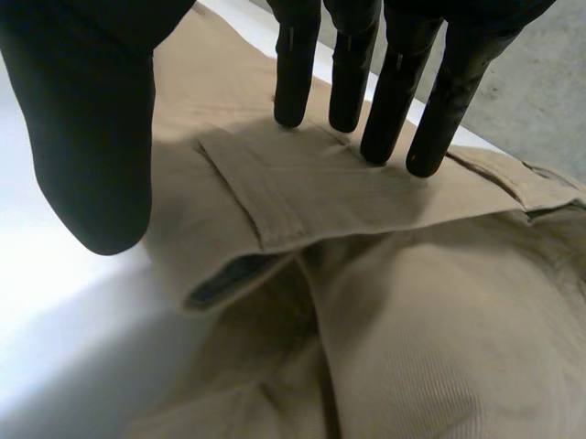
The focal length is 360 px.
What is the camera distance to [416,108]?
65.5 centimetres

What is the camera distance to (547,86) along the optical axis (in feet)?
1.894

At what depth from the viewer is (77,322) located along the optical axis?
197 millimetres

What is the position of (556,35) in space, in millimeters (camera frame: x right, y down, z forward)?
(411, -280, 552)

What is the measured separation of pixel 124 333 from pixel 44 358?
38mm

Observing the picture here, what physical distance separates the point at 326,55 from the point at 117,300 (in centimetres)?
64.2

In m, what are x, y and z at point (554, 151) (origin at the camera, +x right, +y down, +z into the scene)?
(0.446, -0.110, 0.601)

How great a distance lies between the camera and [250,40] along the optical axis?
25.04 inches

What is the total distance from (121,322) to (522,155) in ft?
2.229

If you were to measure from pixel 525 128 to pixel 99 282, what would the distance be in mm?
679

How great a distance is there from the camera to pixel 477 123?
2.121ft

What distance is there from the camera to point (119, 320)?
202mm

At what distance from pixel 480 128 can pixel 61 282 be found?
2.223 ft

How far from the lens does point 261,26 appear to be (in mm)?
696

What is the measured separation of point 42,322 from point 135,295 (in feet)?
0.157

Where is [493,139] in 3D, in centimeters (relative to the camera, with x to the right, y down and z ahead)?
(36.5, -13.8, 64.3)

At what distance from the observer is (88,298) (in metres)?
0.207

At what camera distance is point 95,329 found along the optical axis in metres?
0.197
